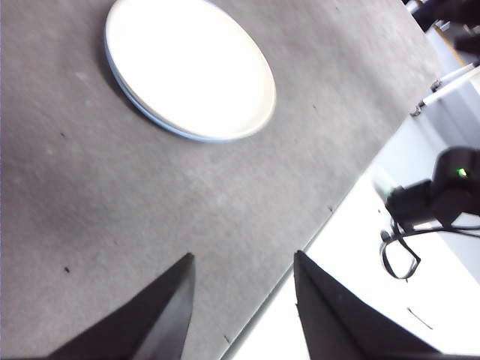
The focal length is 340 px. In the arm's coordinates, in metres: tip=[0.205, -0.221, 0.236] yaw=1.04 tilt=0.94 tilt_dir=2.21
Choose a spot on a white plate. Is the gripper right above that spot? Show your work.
White plate: pixel (184, 61)
Spot straight below the gripper: (131, 318)
Error right in the image ≈ 0.015 m
Error up in the image ≈ 0.285 m
Image right, in the arm's axes = (cos(yaw), sin(yaw)) = (cos(1.04), sin(1.04)) = (0.506, 0.862)
Image up, in the arm's axes = (-sin(yaw), cos(yaw)) = (-0.862, 0.506)
Move = error right · image right + error up · image up = 0.015 · (0.506, 0.862) + 0.285 · (-0.862, 0.506) = (-0.238, 0.157) m
Target = tip + move = (0.205, -0.221) + (-0.238, 0.157) = (-0.033, -0.064) m
Length of the move = √((-0.238)² + 0.157²) = 0.285 m
Lined up (within 0.02 m)? 0.285 ≥ 0.02, so no
